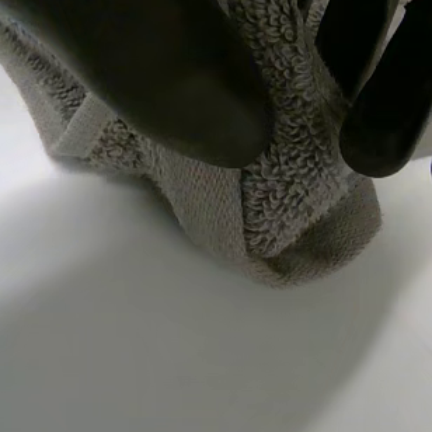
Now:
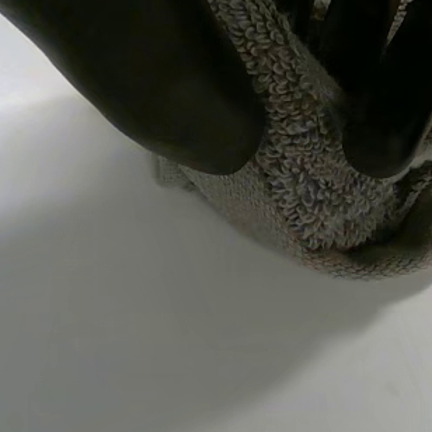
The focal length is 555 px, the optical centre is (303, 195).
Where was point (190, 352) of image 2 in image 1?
[55, 355]
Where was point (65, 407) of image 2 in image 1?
out of view
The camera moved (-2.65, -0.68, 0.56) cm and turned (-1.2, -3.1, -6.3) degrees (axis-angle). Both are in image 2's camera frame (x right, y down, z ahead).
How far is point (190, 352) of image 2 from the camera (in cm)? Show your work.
Match in image 1: (55, 355)
Lens distortion: small
With the camera's turn undone = (55, 355) rotated by (1.2, 3.1, 6.3) degrees = (77, 313)
Parallax in x = 77 - 190 = -113 px
Pixels from centre = 77 - 303 = -226 px
Depth = (focal length · move right - pixels from centre · move ahead) / parallax = (555 · (-2.65) - (-226) · 0.56) / (-113) = (-1470.75 - (-126.56)) / (-113) = -1344.19 / (-113) = 11.9 cm
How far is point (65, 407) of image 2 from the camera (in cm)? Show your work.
Match in image 1: out of view, so can't triangulate
Depth by eye ≈ 10.1 cm
